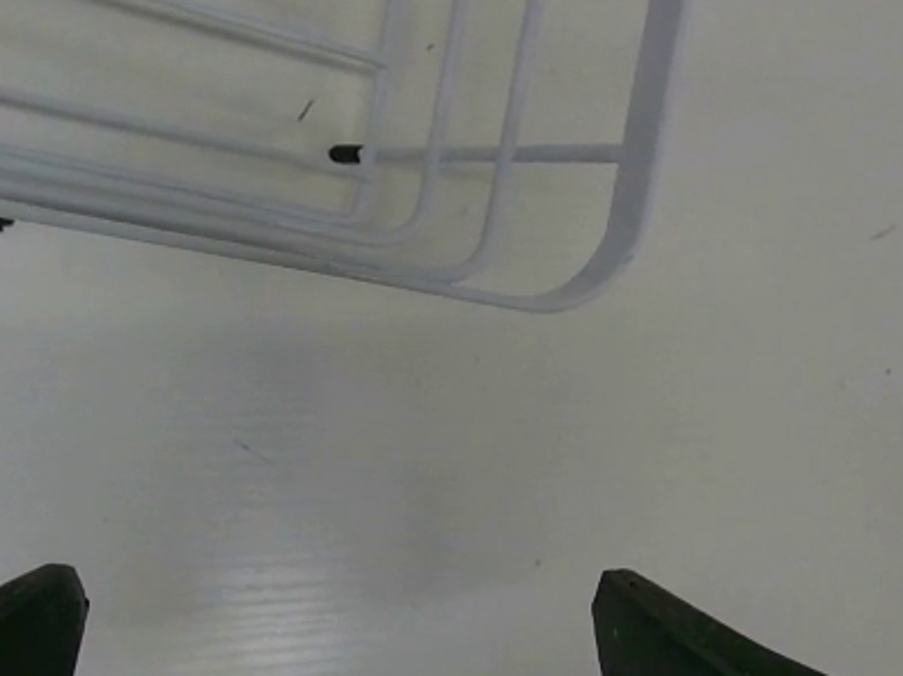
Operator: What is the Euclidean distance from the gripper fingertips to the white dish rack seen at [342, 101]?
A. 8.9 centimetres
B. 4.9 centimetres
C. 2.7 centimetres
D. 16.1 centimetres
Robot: D. 16.1 centimetres
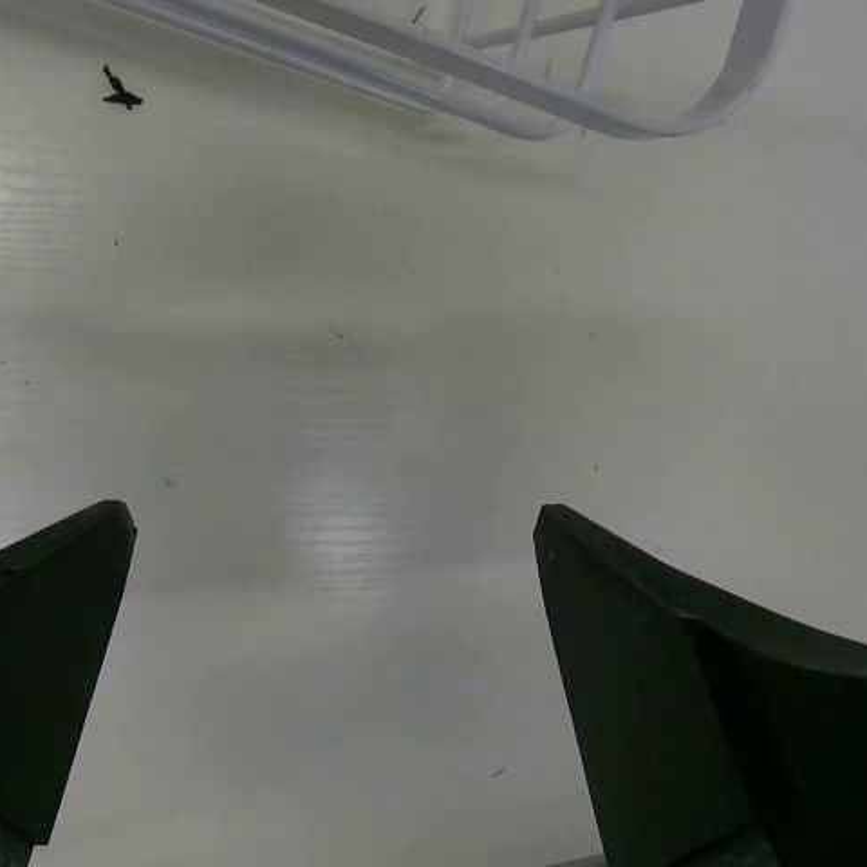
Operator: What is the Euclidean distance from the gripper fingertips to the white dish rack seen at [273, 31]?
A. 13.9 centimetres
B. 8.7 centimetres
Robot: A. 13.9 centimetres
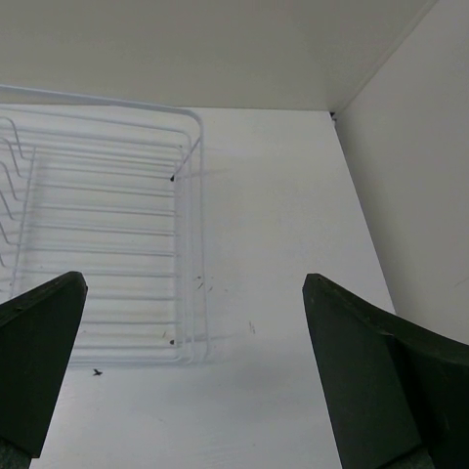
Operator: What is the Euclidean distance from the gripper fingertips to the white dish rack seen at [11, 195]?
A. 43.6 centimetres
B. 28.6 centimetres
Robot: A. 43.6 centimetres
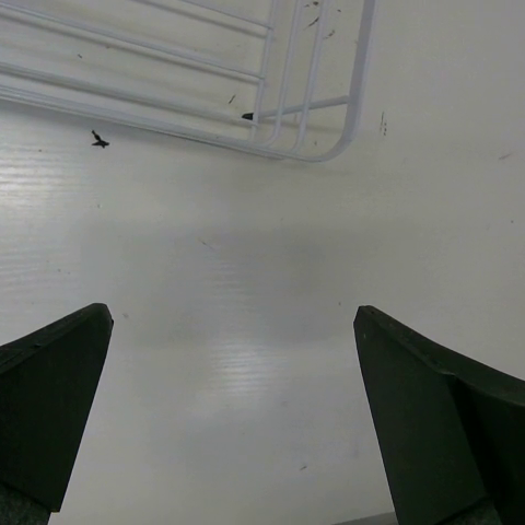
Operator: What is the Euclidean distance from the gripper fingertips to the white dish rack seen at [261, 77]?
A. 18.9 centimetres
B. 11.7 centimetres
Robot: A. 18.9 centimetres
